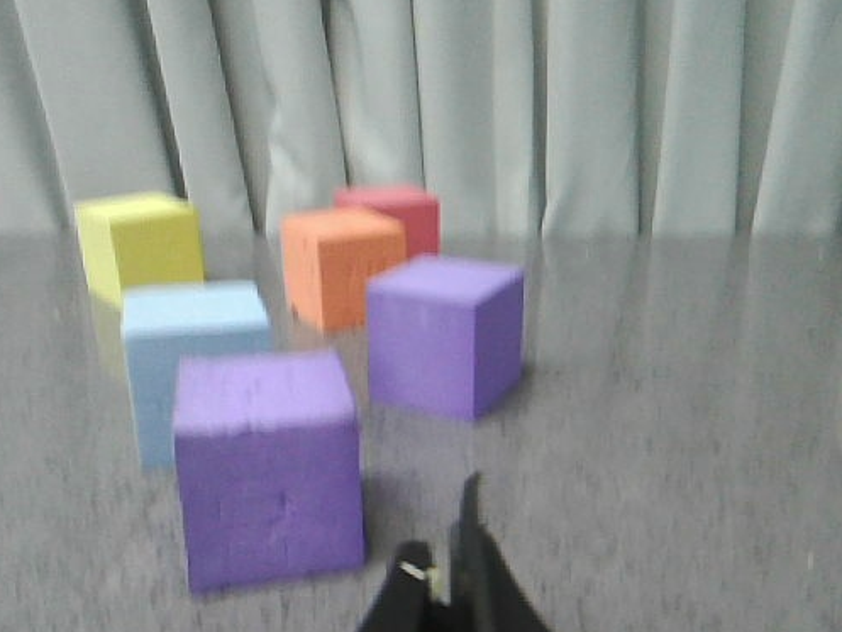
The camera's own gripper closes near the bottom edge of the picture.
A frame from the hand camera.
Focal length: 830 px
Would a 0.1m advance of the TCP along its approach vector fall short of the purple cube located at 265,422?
yes
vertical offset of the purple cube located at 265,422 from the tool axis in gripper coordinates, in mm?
down 37mm
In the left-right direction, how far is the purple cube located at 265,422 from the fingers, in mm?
left 57mm
